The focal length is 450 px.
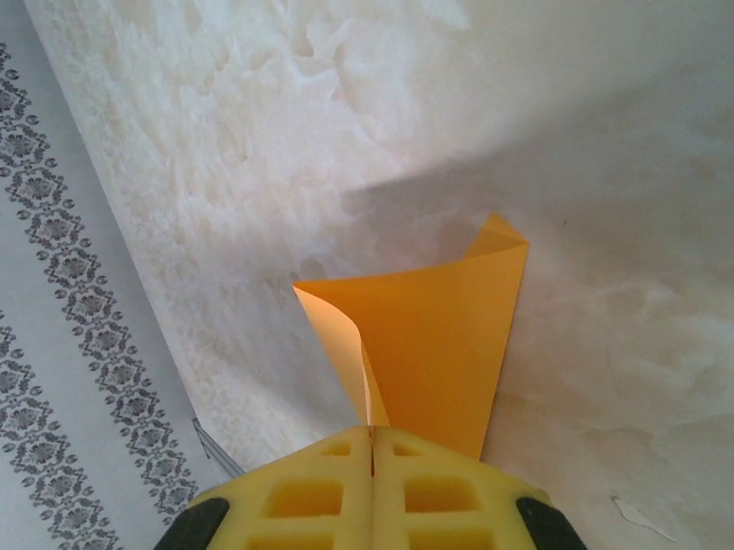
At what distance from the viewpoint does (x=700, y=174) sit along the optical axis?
0.283ft

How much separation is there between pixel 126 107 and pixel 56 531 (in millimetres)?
640

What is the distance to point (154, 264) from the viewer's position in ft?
1.729

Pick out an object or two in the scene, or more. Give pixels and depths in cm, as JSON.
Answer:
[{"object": "paper", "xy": [451, 337], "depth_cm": 13.0}]

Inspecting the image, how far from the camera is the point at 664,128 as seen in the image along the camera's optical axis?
3.47 inches

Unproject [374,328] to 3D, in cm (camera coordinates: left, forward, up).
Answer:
(-0.2, 12.3, -1.3)

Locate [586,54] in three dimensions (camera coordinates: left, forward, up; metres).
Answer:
(-0.046, 0.094, 0.047)

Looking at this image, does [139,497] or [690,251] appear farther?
[139,497]

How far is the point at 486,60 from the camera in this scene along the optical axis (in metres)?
0.112

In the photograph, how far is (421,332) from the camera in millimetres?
127

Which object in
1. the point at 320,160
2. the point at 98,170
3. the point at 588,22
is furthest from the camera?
the point at 98,170

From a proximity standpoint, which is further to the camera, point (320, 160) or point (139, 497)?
point (139, 497)

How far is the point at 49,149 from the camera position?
627 mm

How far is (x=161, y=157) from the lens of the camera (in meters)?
0.352

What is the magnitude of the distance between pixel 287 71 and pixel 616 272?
0.466 feet

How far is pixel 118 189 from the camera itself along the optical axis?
1.752 feet

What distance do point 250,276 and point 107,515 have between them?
63.5cm

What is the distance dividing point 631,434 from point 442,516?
85 millimetres
